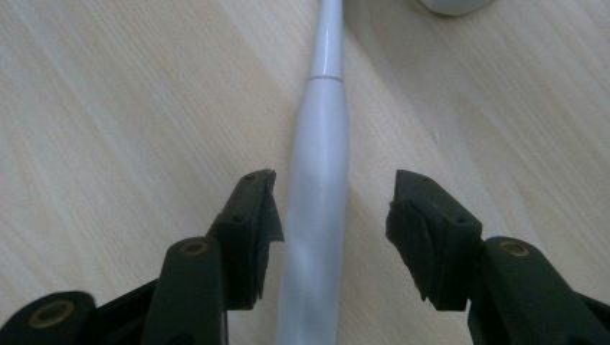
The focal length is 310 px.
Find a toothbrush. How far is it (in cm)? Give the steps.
Position in the image: (308, 315)
Opposite edges: (291, 171), (346, 175)
Span in the image = √((346 − 291)² + (175 − 171)²) = 55 px
True span ≈ 2.3 cm
Depth = focal length × true span ÷ span in the image = 310 × 2.3 ÷ 55 = 13.0 cm
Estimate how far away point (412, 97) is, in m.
0.148
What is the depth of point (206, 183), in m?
0.147
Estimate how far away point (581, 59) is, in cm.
14.9
